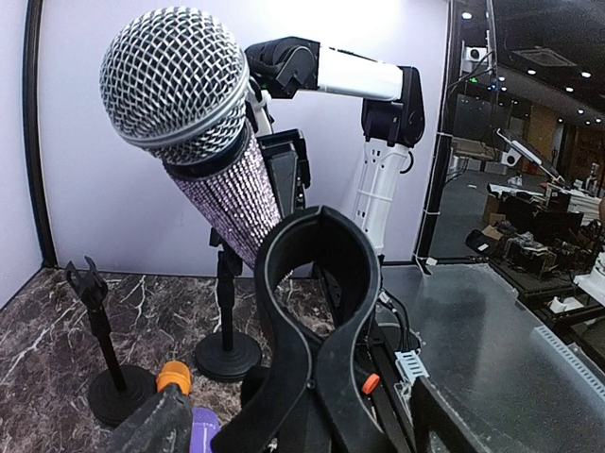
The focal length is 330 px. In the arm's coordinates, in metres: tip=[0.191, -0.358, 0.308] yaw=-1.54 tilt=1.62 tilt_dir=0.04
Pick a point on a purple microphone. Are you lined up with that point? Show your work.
Purple microphone: at (175, 73)
Spot straight below the gripper: (302, 399)
Error right in the picture ≈ -0.041 m
Error up in the picture ≈ 0.022 m
Picture right, in the arm's axes = (cos(yaw), sin(yaw)) = (cos(-1.54), sin(-1.54)) = (0.031, -1.000)
Picture up, in the arm's axes = (-sin(yaw), cos(yaw)) = (1.000, 0.031)
Move = error right · picture right + error up · picture up = -0.041 · (0.031, -1.000) + 0.022 · (1.000, 0.031) = (0.021, 0.042) m
New position = tip + move = (0.191, -0.358) + (0.021, 0.042) = (0.212, -0.316) m
Length of the move = √(0.021² + 0.042²) = 0.047 m
Lined up (within 0.02 m)? 0.047 ≥ 0.02, so no
